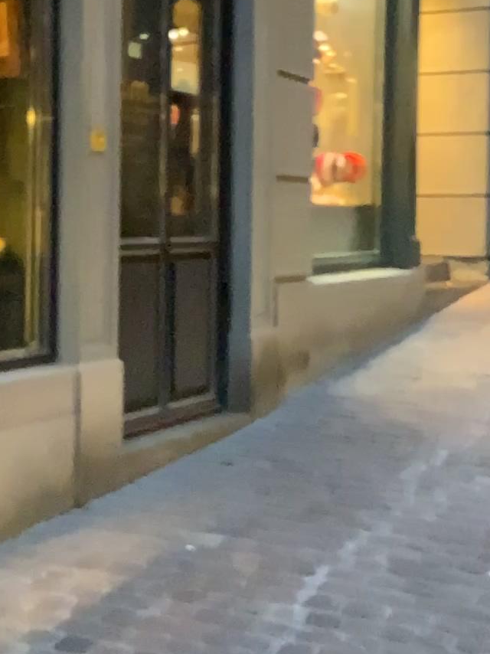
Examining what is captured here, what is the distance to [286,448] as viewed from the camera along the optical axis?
4884mm

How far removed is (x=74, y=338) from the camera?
14.0 ft

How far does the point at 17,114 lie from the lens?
4.28 meters

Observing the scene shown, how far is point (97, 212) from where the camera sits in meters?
4.24

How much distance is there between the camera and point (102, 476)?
4.42m

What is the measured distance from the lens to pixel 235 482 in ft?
14.7
